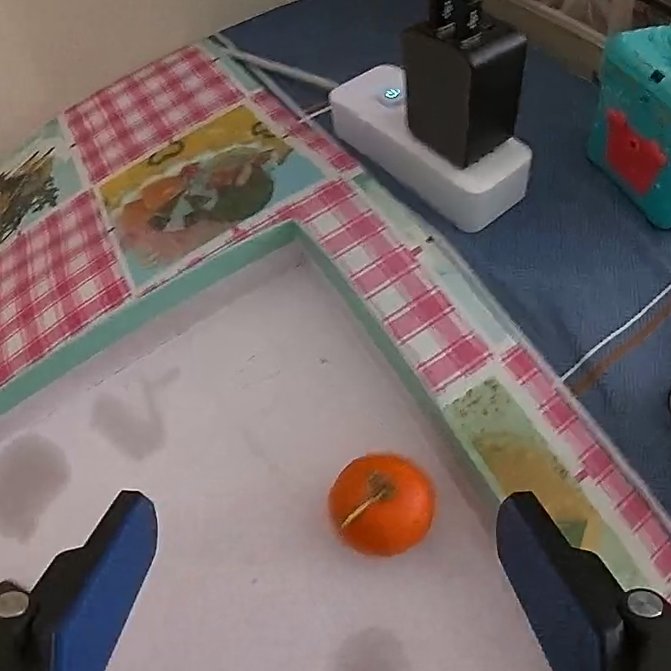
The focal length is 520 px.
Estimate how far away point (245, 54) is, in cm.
34.4
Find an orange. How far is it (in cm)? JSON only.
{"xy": [382, 504], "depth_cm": 16.2}
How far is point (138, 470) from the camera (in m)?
0.211
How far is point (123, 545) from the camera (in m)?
0.089
